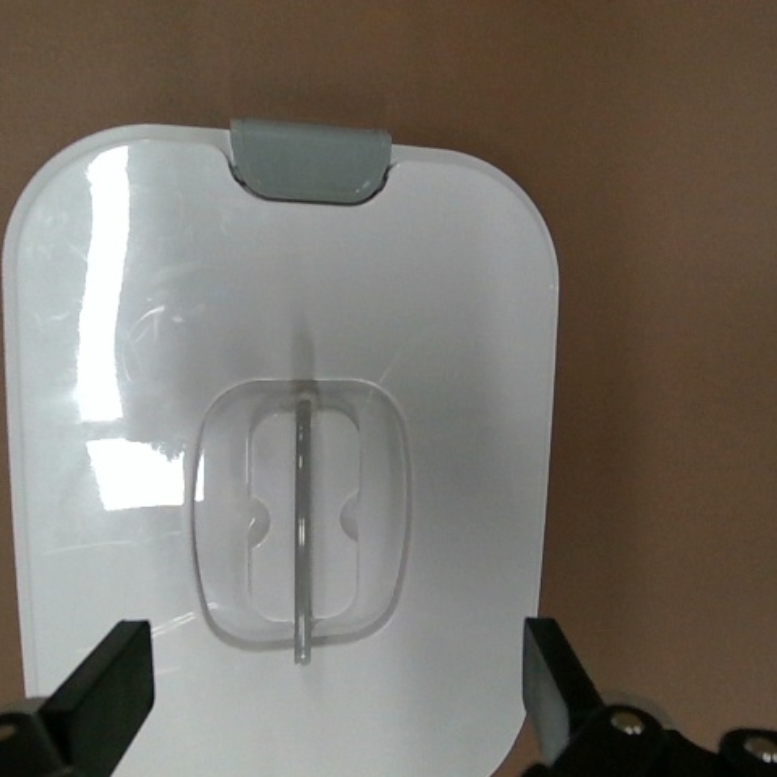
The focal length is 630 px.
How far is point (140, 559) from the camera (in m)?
0.264
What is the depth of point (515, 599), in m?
0.310
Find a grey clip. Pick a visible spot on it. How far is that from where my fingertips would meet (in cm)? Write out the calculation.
Where the fingertips would meet: at (339, 632), depth: about 16.4 cm
Grey clip: at (297, 162), depth: about 25.1 cm
Forward = object depth - fingertip depth = 25.1 - 16.4 = 8.7 cm
Right of the fingertips: about -2.2 cm
Down from the fingertips: about -15.6 cm
Straight-line distance = sqrt(forward^2 + right^2 + down^2) = sqrt(8.7^2 + (-2.2)^2 + (-15.6)^2) = 18.0 cm
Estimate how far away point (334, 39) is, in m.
0.259
